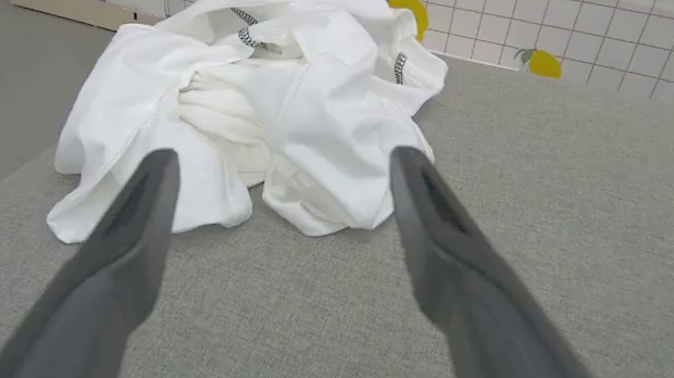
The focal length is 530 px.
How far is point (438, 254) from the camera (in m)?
0.091
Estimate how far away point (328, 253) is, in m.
0.291
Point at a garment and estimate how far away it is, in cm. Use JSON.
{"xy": [281, 79], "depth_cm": 28.8}
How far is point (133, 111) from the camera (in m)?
0.309
